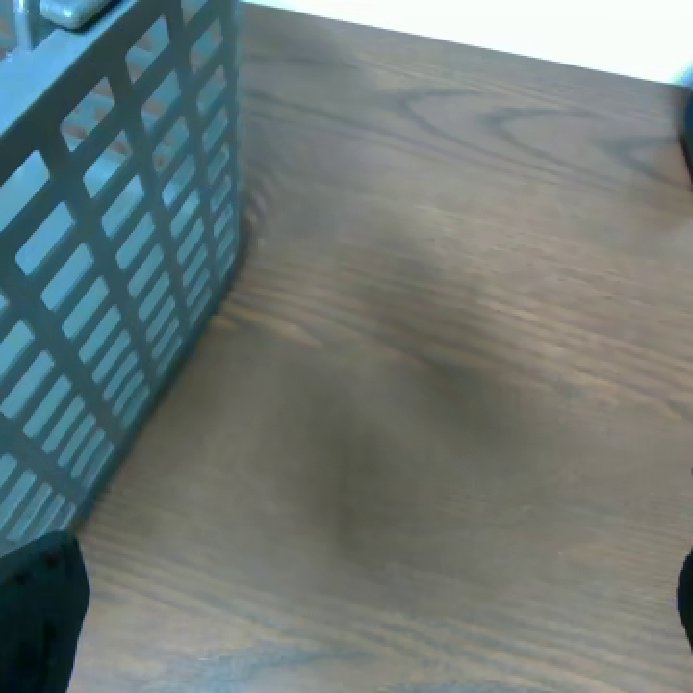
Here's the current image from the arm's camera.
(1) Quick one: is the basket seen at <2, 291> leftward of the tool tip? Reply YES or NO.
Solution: YES
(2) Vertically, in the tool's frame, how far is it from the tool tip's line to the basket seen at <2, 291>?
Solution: Up: 0.3 cm
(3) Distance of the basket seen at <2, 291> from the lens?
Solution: 19.3 cm
